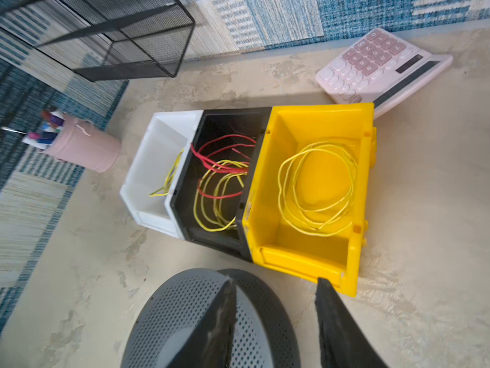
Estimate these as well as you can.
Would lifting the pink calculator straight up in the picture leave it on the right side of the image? yes
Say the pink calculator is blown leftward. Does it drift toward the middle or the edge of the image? the middle
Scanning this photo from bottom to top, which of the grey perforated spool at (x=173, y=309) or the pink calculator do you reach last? the pink calculator
